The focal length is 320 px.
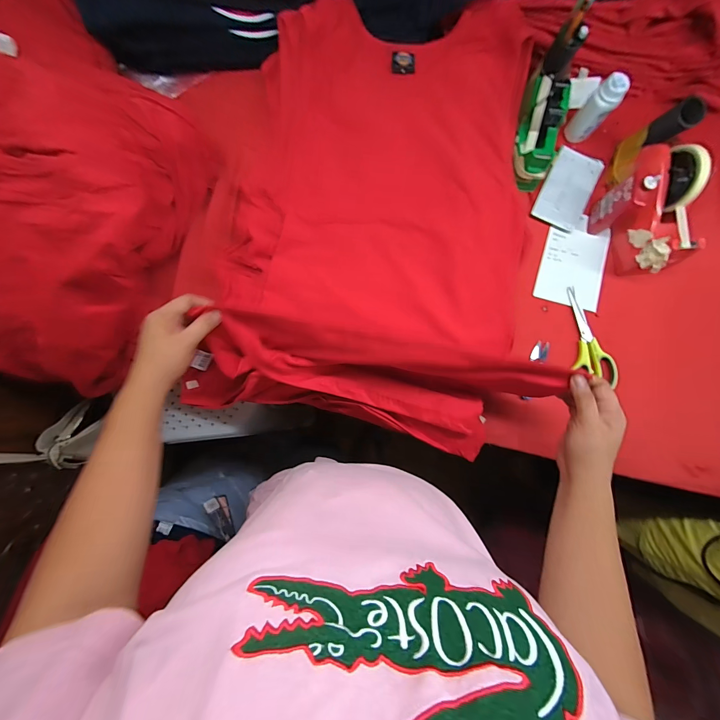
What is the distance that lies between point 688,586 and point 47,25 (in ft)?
4.997

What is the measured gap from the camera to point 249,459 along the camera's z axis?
1.174 meters

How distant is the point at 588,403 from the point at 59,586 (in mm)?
592

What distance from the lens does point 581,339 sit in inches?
21.71

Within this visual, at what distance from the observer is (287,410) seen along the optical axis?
122.2 centimetres

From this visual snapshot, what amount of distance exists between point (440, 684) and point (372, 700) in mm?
39

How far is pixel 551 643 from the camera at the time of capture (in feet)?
0.674

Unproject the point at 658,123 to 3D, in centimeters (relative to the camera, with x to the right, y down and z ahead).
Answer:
(45.5, -36.0, 48.0)

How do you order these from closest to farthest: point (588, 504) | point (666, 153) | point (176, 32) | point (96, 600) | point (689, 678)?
point (96, 600) → point (588, 504) → point (666, 153) → point (176, 32) → point (689, 678)

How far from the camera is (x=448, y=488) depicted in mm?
1175

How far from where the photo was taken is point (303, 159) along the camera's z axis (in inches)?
21.56

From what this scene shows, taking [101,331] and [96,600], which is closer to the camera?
[96,600]

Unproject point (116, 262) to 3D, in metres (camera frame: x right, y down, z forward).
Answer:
(-0.355, -0.142, 0.460)

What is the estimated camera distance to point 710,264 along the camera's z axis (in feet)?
1.870

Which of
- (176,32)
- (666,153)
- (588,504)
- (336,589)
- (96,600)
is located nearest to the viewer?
(336,589)

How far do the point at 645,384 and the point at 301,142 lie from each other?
800 mm

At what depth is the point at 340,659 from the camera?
0.584ft

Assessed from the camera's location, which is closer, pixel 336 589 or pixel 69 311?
pixel 336 589

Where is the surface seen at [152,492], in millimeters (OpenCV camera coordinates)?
(-243, 155, 369)

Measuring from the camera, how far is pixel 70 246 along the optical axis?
1.485 ft

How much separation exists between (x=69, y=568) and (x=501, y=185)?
2.395ft

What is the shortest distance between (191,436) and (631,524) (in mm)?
1083

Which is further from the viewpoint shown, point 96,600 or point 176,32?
point 176,32
